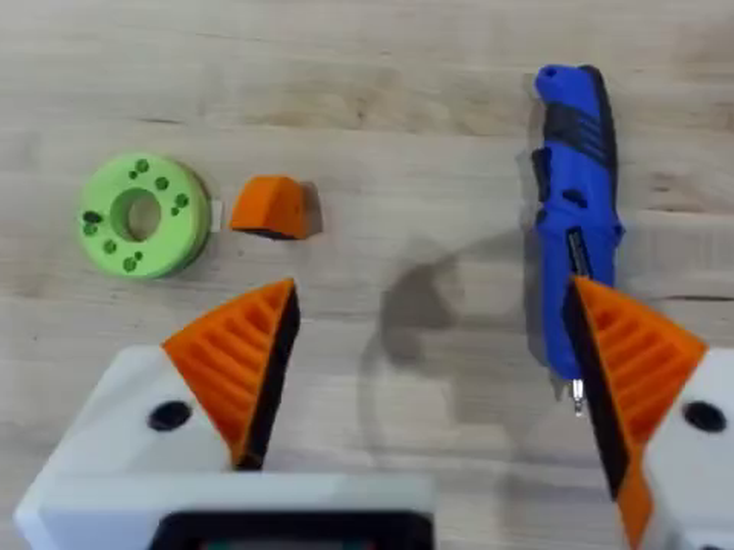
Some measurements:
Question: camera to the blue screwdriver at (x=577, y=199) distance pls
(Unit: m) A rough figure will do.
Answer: 0.34 metres

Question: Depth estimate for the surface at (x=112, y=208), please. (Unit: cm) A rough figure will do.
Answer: 41 centimetres

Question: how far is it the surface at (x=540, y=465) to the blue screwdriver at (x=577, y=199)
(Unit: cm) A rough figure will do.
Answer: 18 centimetres

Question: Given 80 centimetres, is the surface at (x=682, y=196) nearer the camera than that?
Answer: yes

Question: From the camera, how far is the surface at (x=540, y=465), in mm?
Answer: 380 millimetres

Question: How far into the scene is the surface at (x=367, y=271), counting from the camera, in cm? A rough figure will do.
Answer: 40 centimetres

